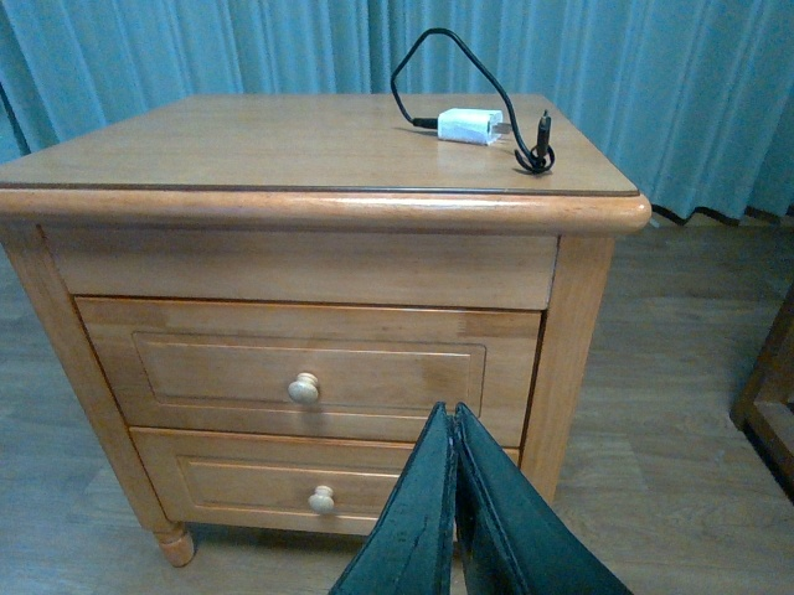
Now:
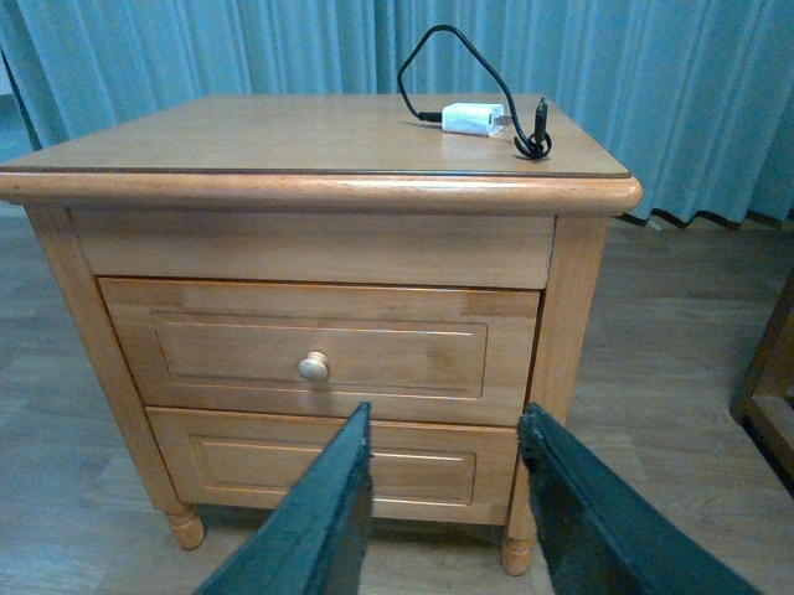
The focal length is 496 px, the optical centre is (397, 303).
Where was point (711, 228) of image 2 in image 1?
[710, 225]
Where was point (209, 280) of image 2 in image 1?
[192, 300]
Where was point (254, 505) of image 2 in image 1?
[245, 523]
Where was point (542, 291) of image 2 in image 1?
[544, 312]
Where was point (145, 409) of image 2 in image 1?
[129, 429]
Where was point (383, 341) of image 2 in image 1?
[377, 362]
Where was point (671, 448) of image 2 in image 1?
[672, 455]
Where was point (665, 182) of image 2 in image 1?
[664, 179]
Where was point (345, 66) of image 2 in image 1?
[338, 60]
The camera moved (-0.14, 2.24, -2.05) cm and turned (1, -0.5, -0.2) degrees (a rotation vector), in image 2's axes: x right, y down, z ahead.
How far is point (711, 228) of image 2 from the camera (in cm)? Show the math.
Match in image 1: (710, 225)
Lens distortion: small
With the camera's turn undone = (710, 225) rotated by (-1, 0.5, 0.2) degrees = (716, 235)
Disparity in y = 235 − 228 = 7 px, too small to triangulate
Estimated depth ≈ 150.3 cm
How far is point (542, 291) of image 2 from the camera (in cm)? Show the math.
Match in image 1: (544, 312)
Lens distortion: small
With the camera's turn undone = (544, 312) rotated by (-1, 0.5, 0.2) degrees = (549, 321)
Disparity in y = 321 − 291 = 30 px
Pixels from centre = 321 − 303 = 18 px
Depth = (focal length × move down − pixels from centre × move ahead) / disparity = (496 × 2.24 − 18 × (-2.05)) / 30 = (1111.04 − (-36.9)) / 30 = 1147.94 / 30 = 38.3 cm
